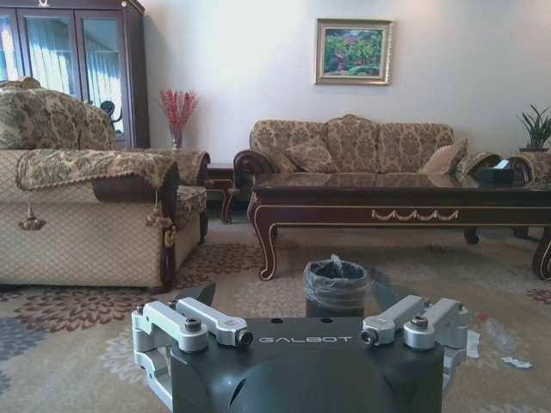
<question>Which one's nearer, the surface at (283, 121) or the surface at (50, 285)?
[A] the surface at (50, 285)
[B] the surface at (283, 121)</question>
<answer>[A] the surface at (50, 285)</answer>
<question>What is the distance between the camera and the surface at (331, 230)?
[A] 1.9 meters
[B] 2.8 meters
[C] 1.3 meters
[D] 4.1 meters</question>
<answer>[B] 2.8 meters</answer>
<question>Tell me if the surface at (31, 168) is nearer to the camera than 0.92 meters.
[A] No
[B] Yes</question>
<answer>[A] No</answer>
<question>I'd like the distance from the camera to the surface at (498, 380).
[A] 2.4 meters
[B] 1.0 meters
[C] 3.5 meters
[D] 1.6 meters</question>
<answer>[B] 1.0 meters</answer>
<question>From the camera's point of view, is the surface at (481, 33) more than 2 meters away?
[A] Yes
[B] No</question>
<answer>[A] Yes</answer>
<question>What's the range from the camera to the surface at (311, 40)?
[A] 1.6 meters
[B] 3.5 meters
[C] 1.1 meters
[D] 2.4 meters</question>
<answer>[B] 3.5 meters</answer>
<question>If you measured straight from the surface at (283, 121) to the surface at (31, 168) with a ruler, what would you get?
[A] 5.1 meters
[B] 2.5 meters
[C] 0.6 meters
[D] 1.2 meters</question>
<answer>[B] 2.5 meters</answer>
